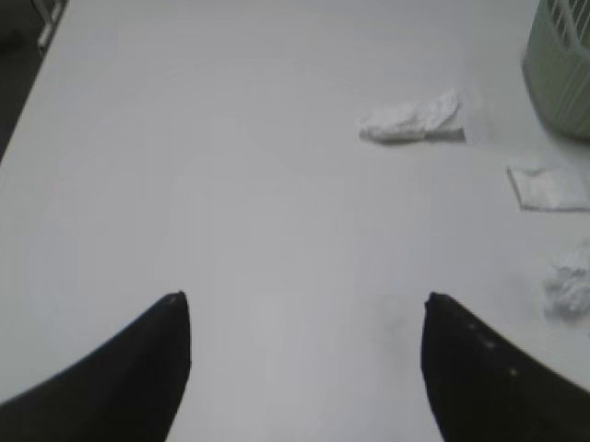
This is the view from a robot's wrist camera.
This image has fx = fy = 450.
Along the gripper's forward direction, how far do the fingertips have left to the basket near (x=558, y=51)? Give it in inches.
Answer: About 12.5 in
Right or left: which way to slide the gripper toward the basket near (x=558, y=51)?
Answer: Right
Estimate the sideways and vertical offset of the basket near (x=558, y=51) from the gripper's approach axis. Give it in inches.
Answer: 8.7 in right, 2.4 in up
